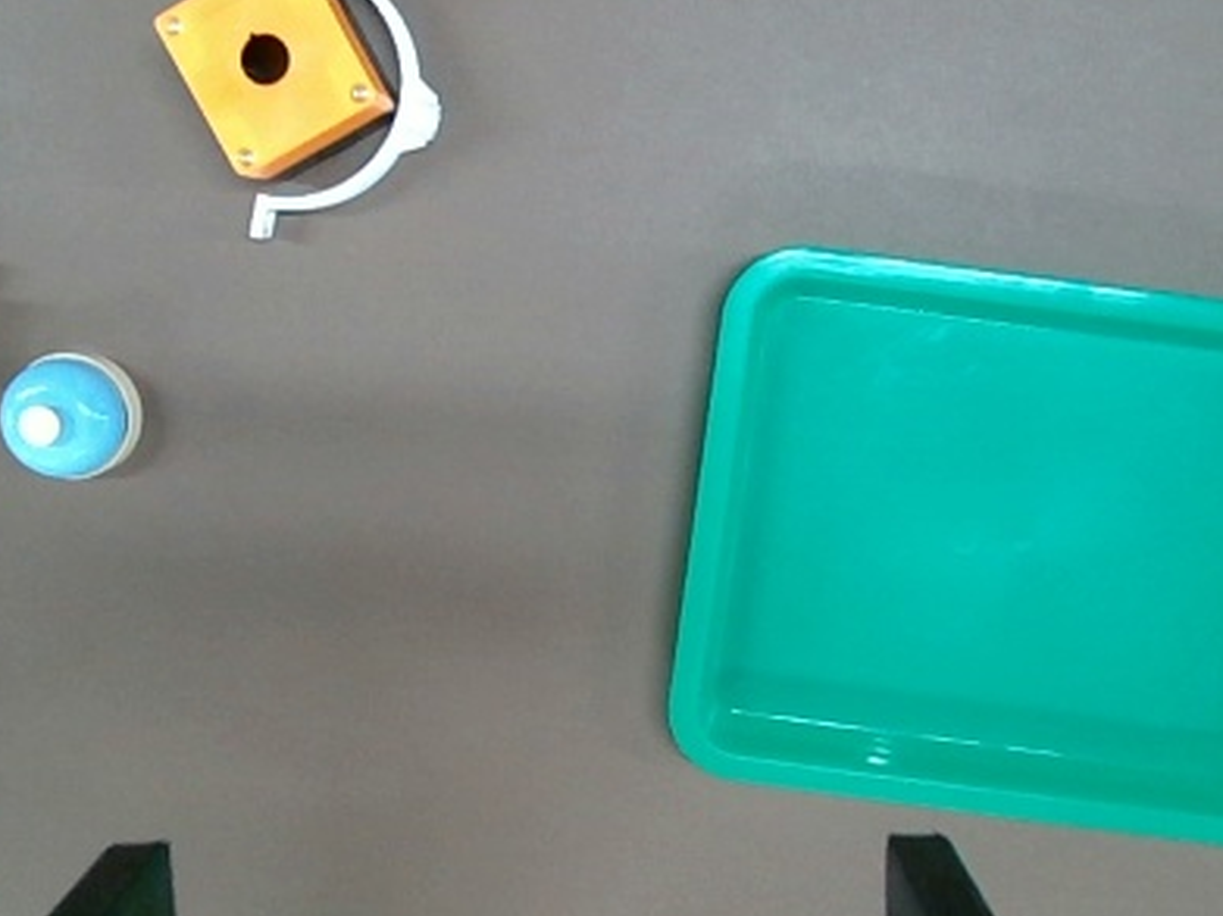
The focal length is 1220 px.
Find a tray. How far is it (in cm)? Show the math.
Position in the image: (1046, 548)
Endpoints: (1017, 813), (1083, 286)
Size in pixels = √((1083 - 1017)² + (813 - 286)²) = 531 px
Actual size ≈ 25.9 cm
Depth = focal length · actual size / size in pixels = 1220 · 25.9 / 531 = 59.5 cm
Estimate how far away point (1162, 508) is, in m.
0.594
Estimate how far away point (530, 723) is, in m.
0.628
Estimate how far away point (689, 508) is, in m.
0.607
